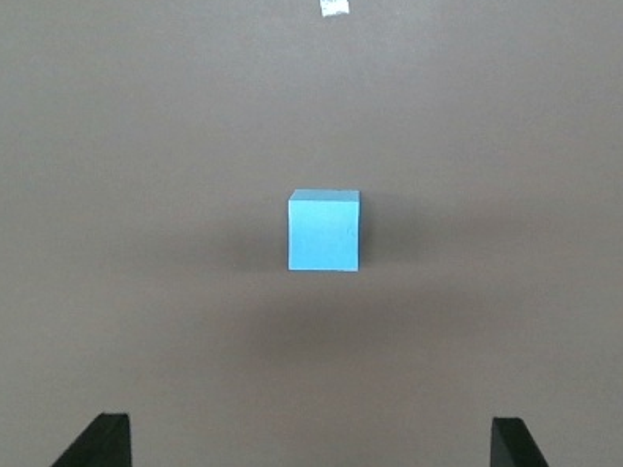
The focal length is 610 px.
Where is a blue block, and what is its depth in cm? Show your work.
Location: (324, 218)
Opposite edges: (289, 230), (358, 230)
Apparent span = 358 - 289 = 69 px
Actual span ≈ 5.9 cm
Distance = focal length × actual span / apparent span = 610 × 5.9 / 69 = 52.2 cm
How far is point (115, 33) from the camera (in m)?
0.549
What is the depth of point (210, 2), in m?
0.543
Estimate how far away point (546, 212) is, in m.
0.578
